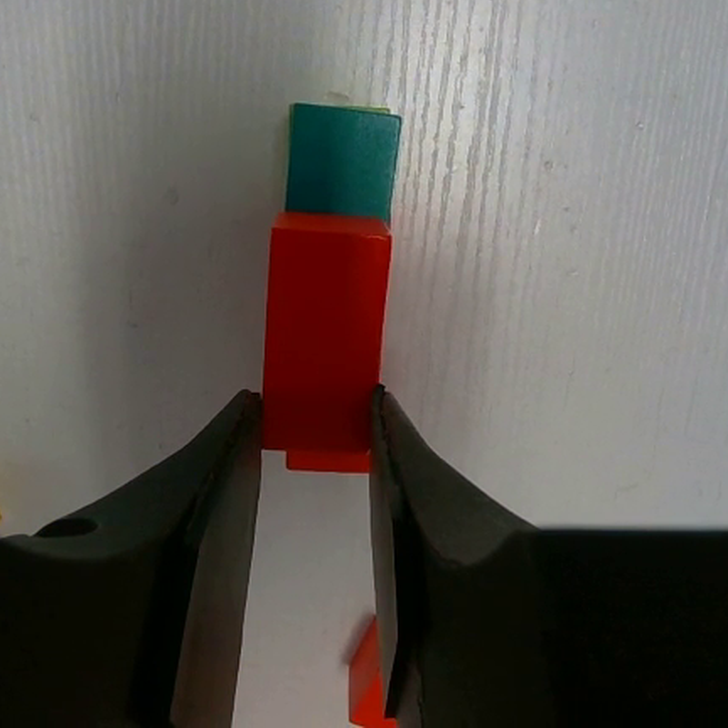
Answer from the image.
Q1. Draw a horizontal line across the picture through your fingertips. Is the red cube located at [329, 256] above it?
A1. yes

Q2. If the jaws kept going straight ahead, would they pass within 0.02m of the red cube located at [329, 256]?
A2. no

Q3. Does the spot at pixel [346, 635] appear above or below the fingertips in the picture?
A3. below

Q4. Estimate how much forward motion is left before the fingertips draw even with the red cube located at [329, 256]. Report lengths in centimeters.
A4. about 1.5cm

